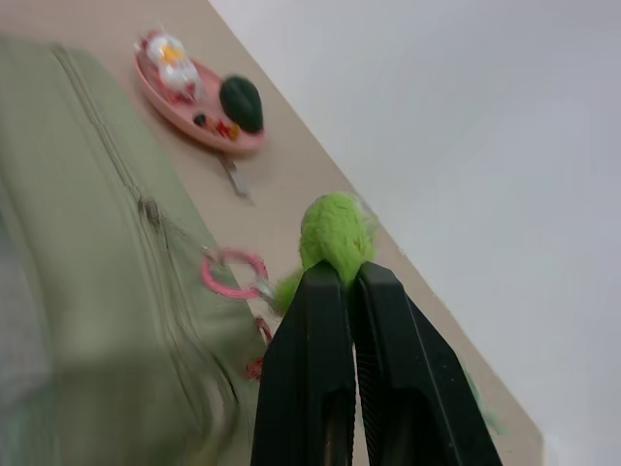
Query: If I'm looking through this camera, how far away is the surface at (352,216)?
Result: 95 millimeters.
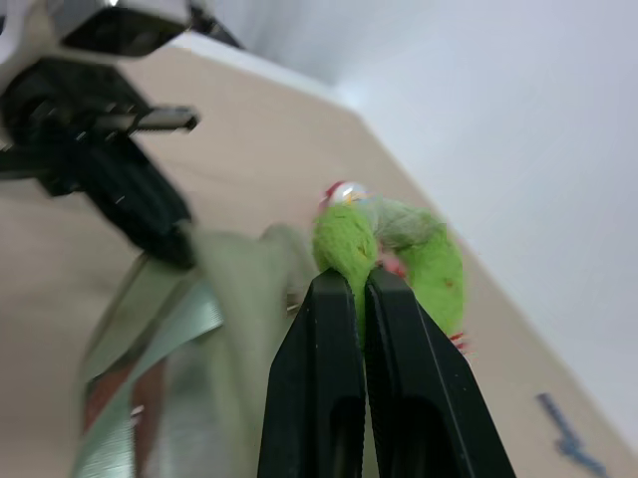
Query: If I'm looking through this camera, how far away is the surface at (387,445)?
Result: 66 millimeters.
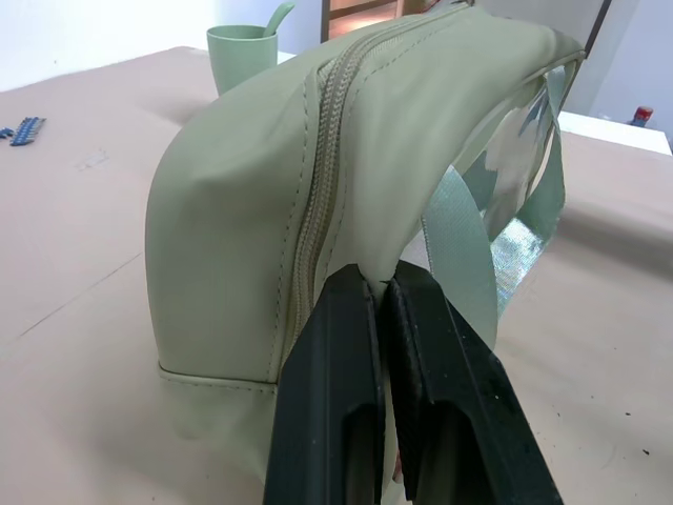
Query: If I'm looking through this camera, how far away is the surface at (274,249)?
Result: 115 millimeters.
